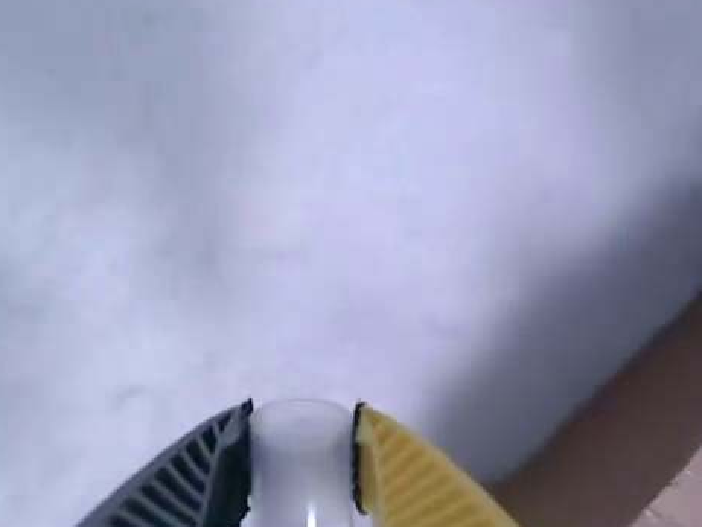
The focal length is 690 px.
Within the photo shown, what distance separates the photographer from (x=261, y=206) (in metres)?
0.182

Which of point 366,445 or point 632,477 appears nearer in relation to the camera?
point 366,445

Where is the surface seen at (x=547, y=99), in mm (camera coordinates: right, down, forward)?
(55, -46, 198)

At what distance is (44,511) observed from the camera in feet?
0.581

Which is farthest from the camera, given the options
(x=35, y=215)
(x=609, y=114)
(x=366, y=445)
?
(x=609, y=114)

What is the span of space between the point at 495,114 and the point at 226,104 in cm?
7.4

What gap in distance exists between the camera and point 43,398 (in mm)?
174

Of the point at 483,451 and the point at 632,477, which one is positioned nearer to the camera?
the point at 632,477

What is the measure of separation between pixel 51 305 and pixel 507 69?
137mm

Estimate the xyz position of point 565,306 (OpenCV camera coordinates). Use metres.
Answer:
(0.064, 0.013, 0.208)

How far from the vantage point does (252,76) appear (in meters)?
0.177

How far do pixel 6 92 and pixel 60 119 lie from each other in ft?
0.043

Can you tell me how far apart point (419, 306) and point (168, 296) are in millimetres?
70

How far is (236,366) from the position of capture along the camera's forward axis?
0.609 ft

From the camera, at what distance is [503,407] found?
0.208 meters

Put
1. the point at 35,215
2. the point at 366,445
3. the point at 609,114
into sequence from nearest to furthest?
the point at 366,445, the point at 35,215, the point at 609,114

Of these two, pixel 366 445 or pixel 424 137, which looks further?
pixel 424 137

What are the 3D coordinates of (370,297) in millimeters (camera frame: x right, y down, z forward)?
(6, 10, 193)

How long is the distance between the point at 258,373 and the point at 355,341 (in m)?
0.029

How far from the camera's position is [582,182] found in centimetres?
20.4

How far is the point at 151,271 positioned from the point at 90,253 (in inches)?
0.61

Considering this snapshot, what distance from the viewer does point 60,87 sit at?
0.546ft

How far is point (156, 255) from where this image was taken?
177mm
